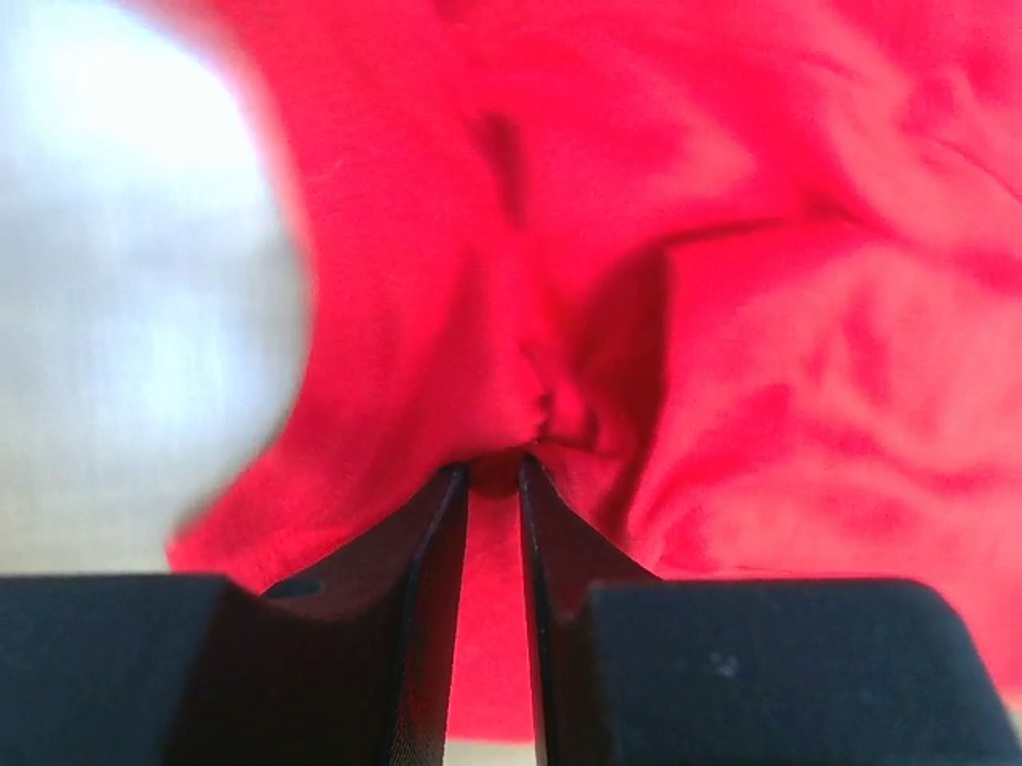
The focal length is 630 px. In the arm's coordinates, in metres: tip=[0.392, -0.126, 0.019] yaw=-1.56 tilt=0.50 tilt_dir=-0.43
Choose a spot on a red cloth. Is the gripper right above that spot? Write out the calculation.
Red cloth: pixel (682, 248)
Going straight down, the gripper lands at: (488, 469)
Error right in the picture ~ 0.045 m
Error up in the picture ~ 0.051 m
Picture right, in the arm's axes = (cos(yaw), sin(yaw)) = (cos(-1.56), sin(-1.56)) = (0.011, -1.000)
Picture up, in the arm's axes = (-sin(yaw), cos(yaw)) = (1.000, 0.011)
Move = error right * picture right + error up * picture up = 0.045 * (0.011, -1.000) + 0.051 * (1.000, 0.011) = (0.051, -0.044) m
Target = tip + move = (0.392, -0.126) + (0.051, -0.044) = (0.443, -0.170) m
Length of the move = sqrt(0.051**2 + (-0.044)**2) = 0.067 m
Lined up (within 0.02 m)? 0.067 >= 0.02, so no
